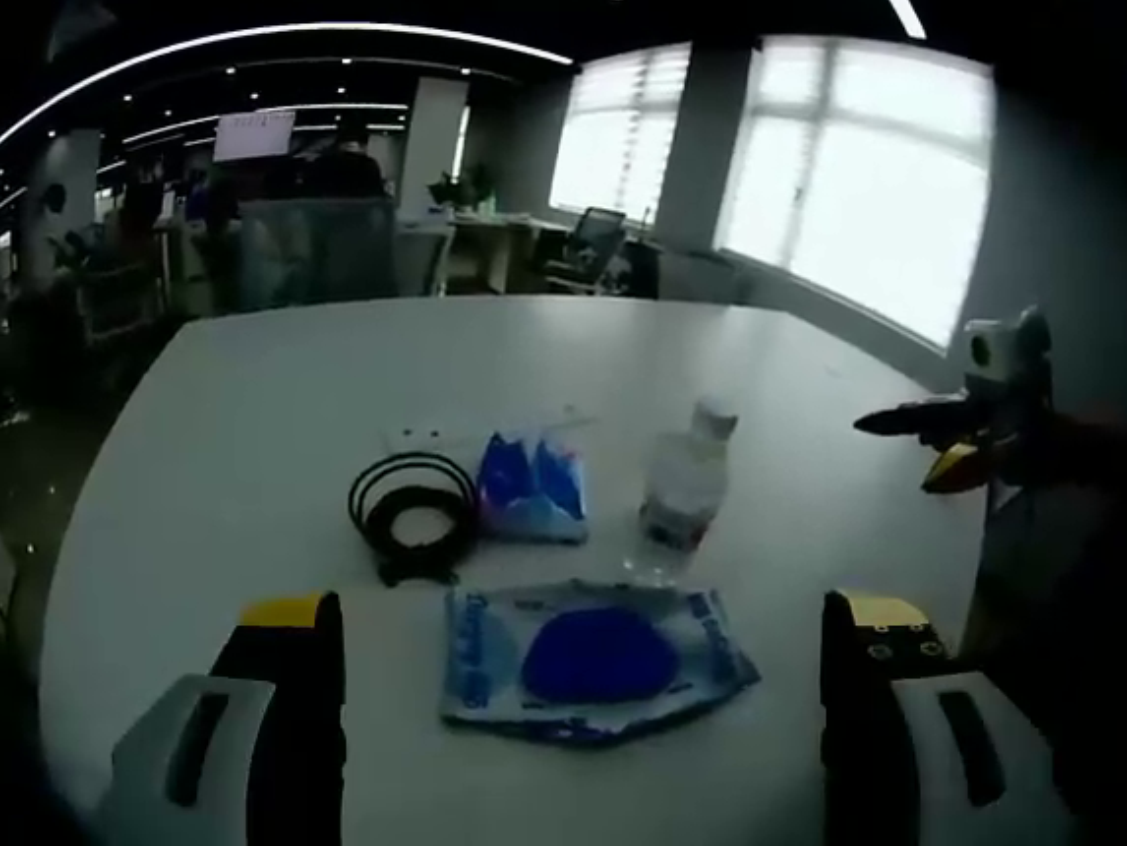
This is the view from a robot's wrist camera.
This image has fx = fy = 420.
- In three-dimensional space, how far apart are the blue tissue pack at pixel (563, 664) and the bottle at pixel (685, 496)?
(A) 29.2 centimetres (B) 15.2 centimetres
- B
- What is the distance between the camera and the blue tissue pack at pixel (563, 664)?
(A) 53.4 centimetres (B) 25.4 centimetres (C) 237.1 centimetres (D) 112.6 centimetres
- B
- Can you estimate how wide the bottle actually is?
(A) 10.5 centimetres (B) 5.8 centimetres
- B
